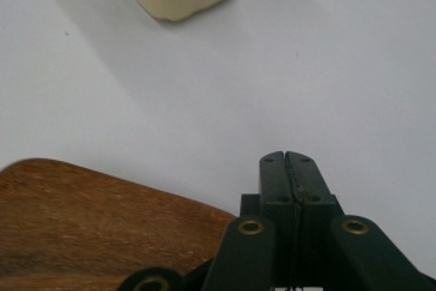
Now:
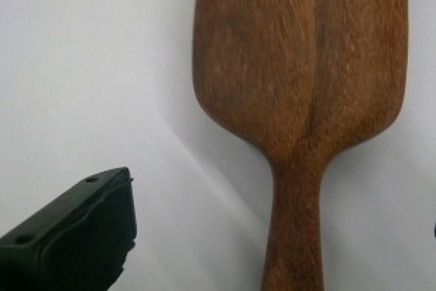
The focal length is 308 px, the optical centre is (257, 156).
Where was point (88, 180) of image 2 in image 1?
on the gripper
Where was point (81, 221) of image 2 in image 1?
on the gripper
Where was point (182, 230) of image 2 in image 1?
out of view
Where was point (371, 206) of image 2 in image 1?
out of view
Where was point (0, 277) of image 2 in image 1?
on the gripper
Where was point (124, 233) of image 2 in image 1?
on the gripper
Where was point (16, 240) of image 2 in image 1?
on the gripper
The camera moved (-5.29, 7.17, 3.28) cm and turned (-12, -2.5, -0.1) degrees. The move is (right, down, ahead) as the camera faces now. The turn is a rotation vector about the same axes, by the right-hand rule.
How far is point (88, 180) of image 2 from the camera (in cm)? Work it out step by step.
Same point in image 1: it moves with the camera, so can't triangulate
Estimated depth ≈ 8.0 cm
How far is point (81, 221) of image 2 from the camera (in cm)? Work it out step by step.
Same point in image 1: it moves with the camera, so can't triangulate
Estimated depth ≈ 6.4 cm
